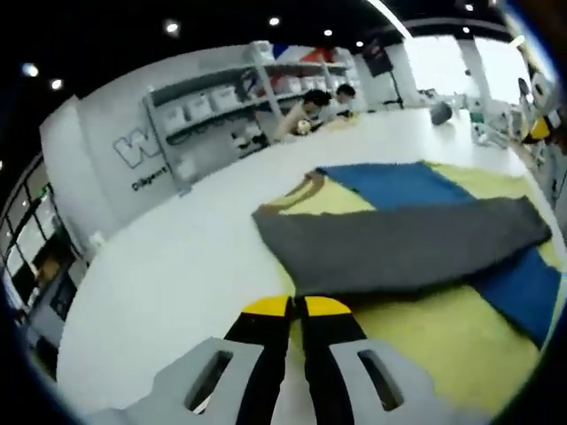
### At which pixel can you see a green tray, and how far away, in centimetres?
This photo doesn't show any green tray.

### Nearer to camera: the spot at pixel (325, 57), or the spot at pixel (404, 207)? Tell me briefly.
The spot at pixel (404, 207), I think.

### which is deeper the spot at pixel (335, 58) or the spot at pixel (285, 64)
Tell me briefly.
Looks like the spot at pixel (335, 58).

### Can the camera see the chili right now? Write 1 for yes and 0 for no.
0

